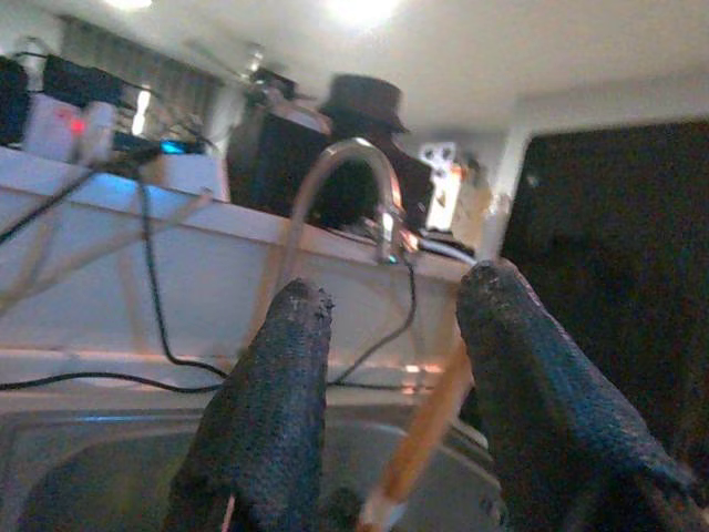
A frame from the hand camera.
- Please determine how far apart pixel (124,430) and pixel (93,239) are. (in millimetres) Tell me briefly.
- Looks like 198 mm.
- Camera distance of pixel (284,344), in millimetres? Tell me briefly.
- About 73 mm from the camera.
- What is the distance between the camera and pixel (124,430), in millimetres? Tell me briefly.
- Approximately 440 mm.
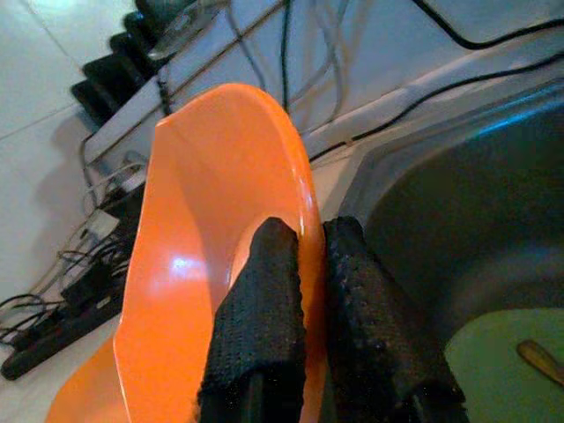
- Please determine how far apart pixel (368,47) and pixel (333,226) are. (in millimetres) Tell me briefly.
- Looks like 388 mm.
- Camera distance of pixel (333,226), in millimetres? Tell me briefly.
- About 89 mm from the camera.
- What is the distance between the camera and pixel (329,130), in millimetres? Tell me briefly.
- Approximately 497 mm.
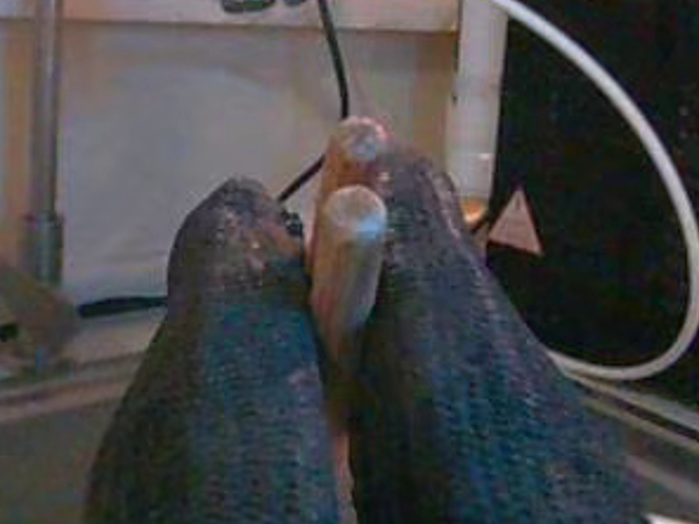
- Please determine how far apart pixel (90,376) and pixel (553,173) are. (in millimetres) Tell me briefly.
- Looks like 319 mm.
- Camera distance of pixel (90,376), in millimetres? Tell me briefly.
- About 555 mm from the camera.
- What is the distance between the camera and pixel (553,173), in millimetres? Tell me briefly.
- Approximately 630 mm.
